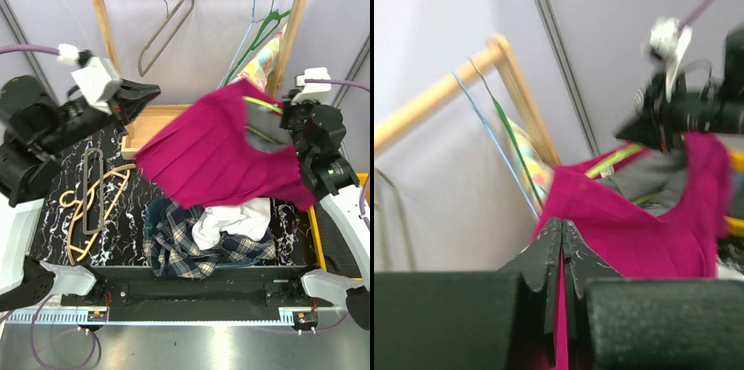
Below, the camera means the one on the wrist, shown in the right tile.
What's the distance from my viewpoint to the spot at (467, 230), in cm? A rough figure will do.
about 77 cm
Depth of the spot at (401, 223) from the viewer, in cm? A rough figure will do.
about 64 cm
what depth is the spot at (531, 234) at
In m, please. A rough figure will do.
about 0.97 m
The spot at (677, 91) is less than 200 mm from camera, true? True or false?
false
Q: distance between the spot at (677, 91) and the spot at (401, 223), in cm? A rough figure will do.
about 58 cm
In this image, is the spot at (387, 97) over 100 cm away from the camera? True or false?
false
